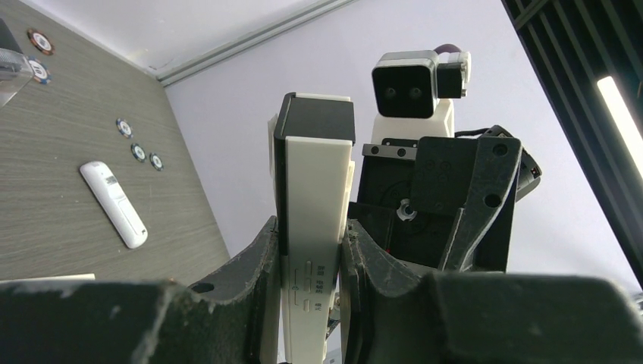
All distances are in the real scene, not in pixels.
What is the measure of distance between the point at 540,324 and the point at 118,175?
24.98 inches

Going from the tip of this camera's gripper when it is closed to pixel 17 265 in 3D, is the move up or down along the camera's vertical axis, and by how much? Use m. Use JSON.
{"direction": "down", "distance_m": 0.068}

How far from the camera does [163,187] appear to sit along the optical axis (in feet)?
2.20

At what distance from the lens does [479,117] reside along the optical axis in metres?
0.85

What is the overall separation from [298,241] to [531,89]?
3.155ft

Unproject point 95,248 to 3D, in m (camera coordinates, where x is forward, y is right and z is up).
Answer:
(0.440, -0.307, -0.089)

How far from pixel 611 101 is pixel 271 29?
222.8 cm

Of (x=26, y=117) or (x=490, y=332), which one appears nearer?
(x=490, y=332)

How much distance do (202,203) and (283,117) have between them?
2.540ft

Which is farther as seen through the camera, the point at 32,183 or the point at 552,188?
the point at 552,188

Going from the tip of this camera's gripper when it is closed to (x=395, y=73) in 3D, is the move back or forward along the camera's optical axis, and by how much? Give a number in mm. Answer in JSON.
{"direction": "forward", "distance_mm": 72}

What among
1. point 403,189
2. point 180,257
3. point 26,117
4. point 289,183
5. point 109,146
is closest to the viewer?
point 289,183

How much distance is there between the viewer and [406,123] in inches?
9.65

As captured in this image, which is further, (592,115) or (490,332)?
(592,115)

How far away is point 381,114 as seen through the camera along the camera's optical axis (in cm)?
24.7

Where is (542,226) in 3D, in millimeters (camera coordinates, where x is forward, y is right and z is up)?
(835, 569, -112)

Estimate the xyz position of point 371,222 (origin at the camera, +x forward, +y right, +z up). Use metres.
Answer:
(0.228, 0.035, -0.028)

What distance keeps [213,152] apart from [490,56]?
78.4 centimetres

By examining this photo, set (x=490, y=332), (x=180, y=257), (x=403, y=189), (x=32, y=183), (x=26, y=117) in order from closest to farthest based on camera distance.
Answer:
(x=490, y=332) < (x=403, y=189) < (x=32, y=183) < (x=26, y=117) < (x=180, y=257)

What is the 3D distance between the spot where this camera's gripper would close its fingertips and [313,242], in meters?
0.04

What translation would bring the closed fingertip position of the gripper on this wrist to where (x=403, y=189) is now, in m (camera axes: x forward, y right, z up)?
(0.084, 0.061, 0.013)

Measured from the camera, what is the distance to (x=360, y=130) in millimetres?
877

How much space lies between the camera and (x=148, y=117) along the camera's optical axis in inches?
28.73

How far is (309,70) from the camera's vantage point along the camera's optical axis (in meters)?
0.89

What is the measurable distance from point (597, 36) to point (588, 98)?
0.45 meters

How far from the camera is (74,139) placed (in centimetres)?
48.6

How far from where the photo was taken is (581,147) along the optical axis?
90.48 inches
